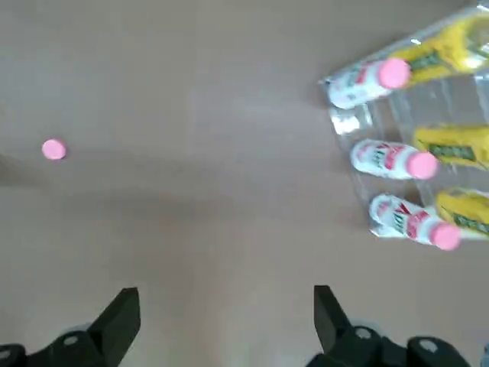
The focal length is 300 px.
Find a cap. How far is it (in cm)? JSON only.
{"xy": [53, 150], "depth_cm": 58.8}
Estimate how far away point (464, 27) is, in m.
0.342
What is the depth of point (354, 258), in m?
0.657
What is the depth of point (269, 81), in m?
0.587
